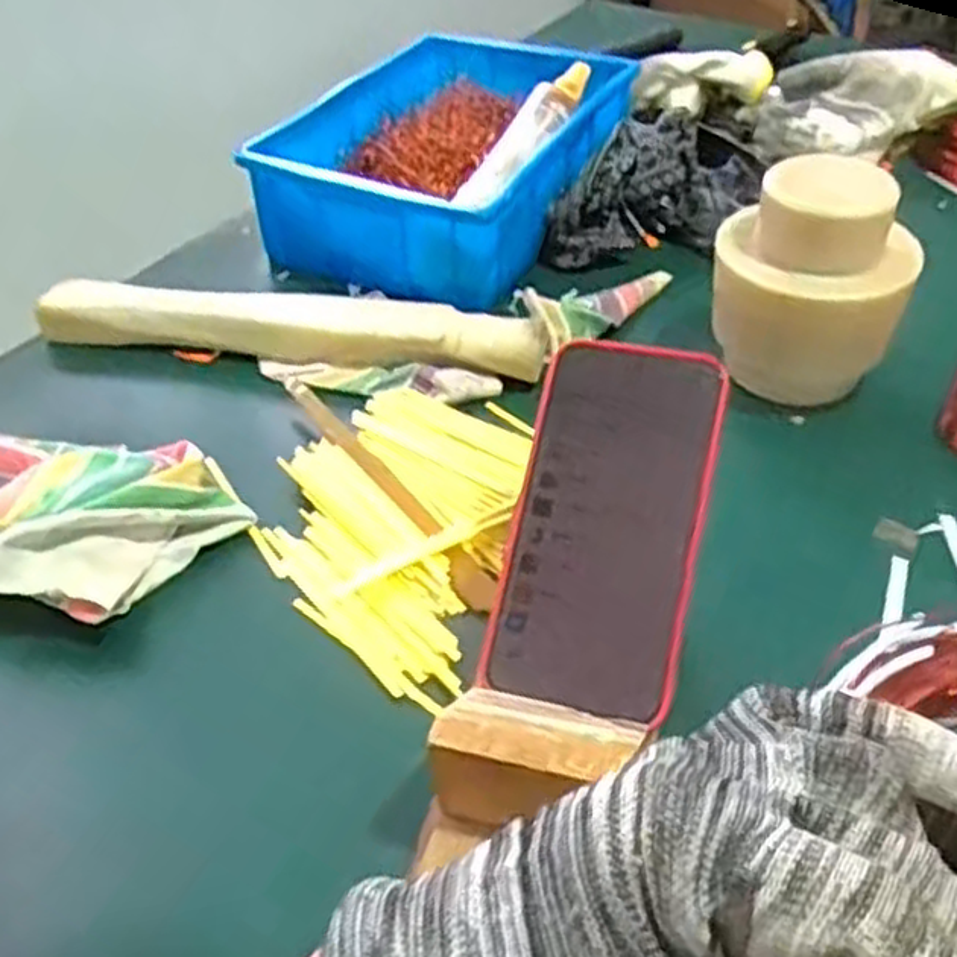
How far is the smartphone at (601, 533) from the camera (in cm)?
44.3
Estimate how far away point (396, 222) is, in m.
0.74
